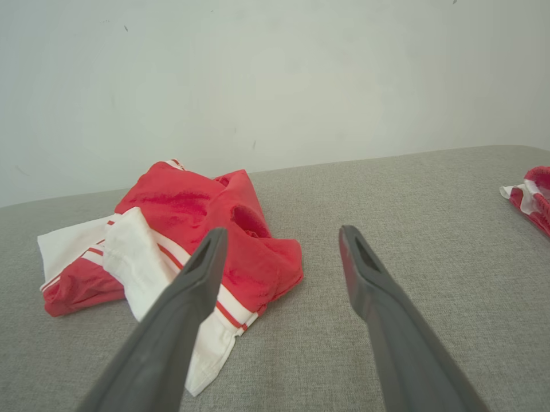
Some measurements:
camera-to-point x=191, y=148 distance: 0.644 m
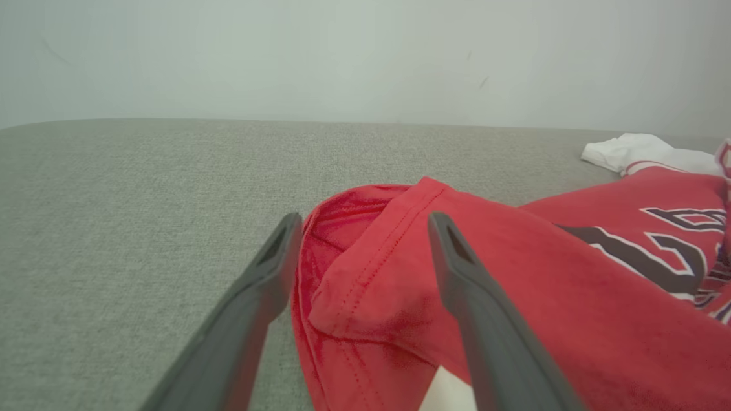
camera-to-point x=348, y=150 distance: 0.263 m
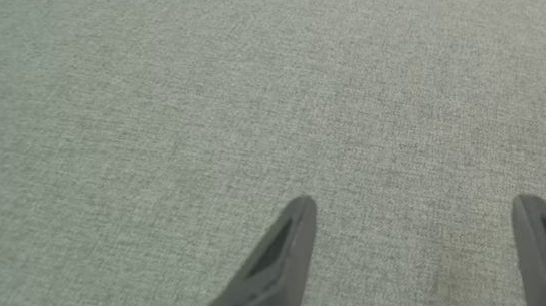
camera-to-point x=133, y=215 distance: 0.177 m
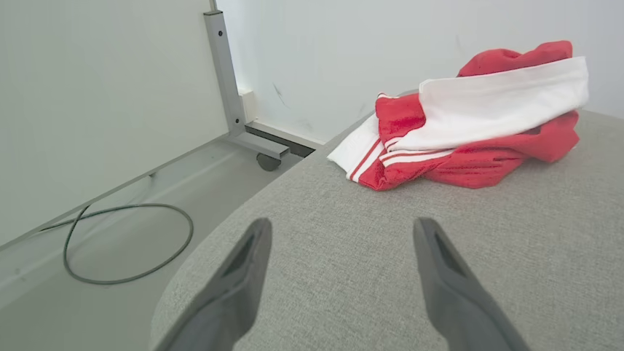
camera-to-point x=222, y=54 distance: 0.933 m
